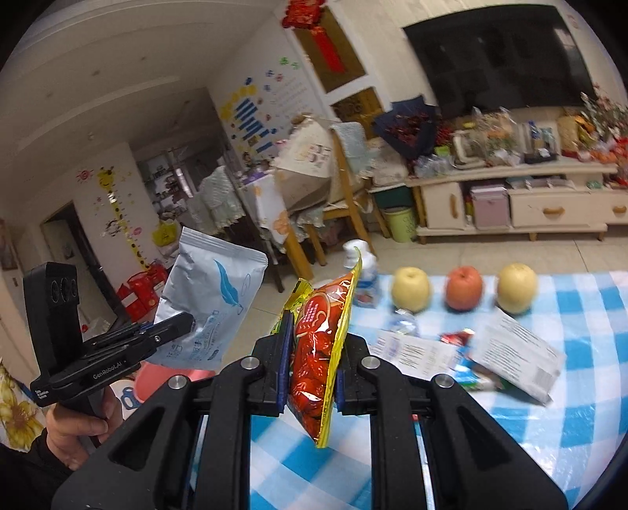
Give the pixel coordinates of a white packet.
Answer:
(514,353)

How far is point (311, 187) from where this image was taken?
1.562 metres

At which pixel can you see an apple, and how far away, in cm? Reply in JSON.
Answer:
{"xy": [463, 288], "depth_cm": 33.0}

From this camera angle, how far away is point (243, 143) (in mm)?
2526

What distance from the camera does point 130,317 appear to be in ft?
7.781

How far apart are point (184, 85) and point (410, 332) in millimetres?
3256

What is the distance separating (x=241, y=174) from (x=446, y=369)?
1.679 metres

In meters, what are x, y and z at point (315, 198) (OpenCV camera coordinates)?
(0.035, -0.384, 1.565)

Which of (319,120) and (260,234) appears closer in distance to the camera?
(319,120)

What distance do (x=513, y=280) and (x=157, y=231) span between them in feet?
11.722

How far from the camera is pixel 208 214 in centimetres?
174.2

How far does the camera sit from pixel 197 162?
429.0cm

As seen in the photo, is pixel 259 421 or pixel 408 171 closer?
pixel 259 421

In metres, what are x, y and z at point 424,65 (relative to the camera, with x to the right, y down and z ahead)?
(0.712, -1.194, 1.023)

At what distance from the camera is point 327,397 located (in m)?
0.078

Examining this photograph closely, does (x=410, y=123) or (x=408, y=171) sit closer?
(x=410, y=123)

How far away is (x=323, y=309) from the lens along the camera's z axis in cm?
10.5

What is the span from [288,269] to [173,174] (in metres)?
3.350

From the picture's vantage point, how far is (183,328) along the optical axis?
18.1 centimetres
